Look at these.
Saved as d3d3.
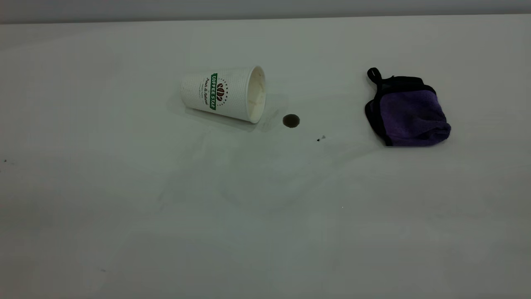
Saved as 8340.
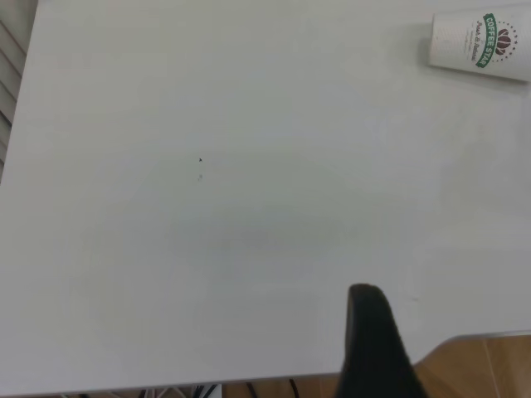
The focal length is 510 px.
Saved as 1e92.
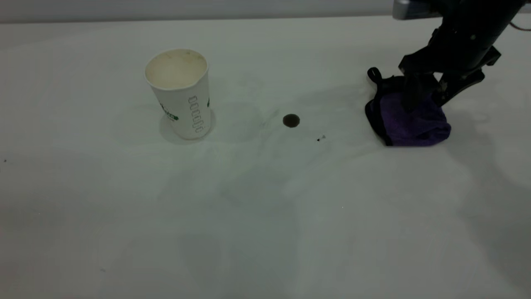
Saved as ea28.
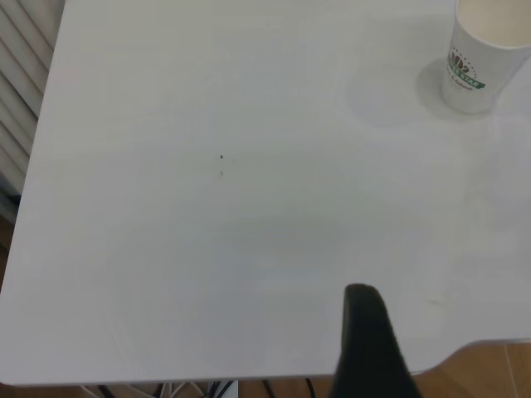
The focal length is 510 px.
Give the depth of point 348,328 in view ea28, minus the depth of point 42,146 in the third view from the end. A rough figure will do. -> -473 mm.
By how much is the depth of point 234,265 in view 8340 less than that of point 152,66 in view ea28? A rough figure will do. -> 119 mm.
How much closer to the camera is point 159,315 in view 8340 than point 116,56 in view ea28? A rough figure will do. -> 148 mm.
